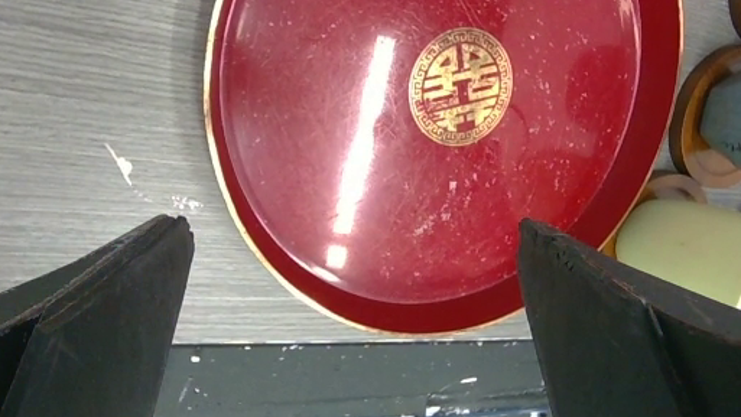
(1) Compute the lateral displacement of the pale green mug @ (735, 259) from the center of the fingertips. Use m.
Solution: Close to 0.222 metres to the right.
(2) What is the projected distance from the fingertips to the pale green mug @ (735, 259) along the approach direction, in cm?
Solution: Still 8.5 centimetres.
